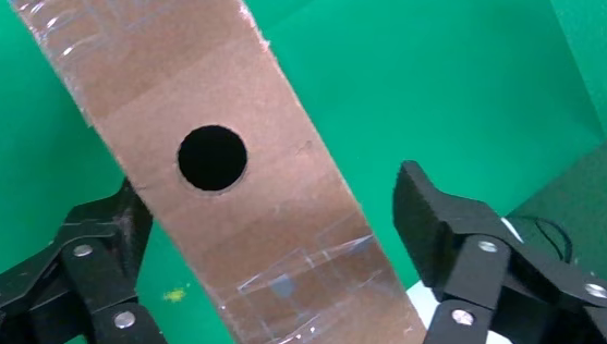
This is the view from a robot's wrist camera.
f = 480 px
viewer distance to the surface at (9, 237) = 12.7 inches
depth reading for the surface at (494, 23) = 17.7 inches
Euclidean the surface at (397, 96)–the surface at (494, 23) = 4.6 inches
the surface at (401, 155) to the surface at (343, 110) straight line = 2.8 inches
